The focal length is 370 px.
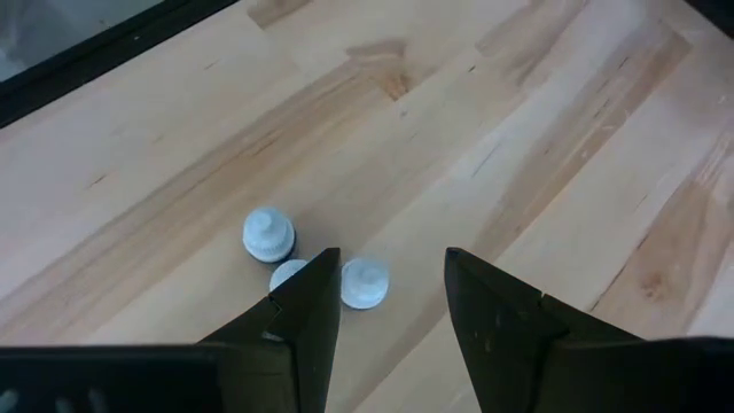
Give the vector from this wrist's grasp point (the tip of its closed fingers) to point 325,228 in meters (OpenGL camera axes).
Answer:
(-0.028, 0.008, -0.057)

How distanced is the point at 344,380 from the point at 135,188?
0.390 ft

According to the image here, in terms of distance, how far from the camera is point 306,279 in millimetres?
83

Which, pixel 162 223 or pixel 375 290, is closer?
pixel 375 290

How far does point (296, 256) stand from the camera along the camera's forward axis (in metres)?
0.16

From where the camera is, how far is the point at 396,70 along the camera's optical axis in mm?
197

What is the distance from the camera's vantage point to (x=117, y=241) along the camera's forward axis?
0.499 feet

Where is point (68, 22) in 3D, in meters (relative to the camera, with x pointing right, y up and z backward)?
(-0.143, 0.089, -0.179)

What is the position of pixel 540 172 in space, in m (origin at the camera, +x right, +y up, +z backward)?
(0.090, 0.017, -0.190)

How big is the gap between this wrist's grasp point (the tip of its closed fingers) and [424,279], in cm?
6.0

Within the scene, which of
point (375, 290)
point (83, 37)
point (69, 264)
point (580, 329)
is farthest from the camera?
point (83, 37)

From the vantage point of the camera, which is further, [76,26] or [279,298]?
[76,26]

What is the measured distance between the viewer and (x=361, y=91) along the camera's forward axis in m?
0.19

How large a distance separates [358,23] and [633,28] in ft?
0.58

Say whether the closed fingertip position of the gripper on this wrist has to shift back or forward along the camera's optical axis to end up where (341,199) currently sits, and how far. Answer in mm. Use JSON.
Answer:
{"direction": "forward", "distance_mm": 62}

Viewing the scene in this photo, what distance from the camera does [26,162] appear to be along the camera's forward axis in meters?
0.16

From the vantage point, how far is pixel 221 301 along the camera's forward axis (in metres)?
0.15

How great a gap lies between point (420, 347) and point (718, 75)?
0.827 feet

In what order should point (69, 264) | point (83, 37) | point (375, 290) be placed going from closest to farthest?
point (375, 290), point (69, 264), point (83, 37)

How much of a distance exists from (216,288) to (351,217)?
64 mm

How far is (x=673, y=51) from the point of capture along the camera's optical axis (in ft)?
0.76

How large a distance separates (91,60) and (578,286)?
25.3cm

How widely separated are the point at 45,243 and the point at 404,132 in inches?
6.34

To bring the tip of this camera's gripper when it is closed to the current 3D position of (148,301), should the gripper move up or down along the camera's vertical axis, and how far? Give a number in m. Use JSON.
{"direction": "down", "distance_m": 0.019}

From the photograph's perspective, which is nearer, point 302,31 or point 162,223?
point 162,223

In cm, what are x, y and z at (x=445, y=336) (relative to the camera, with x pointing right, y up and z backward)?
(3.5, -5.6, -15.9)

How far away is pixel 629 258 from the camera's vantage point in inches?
7.18
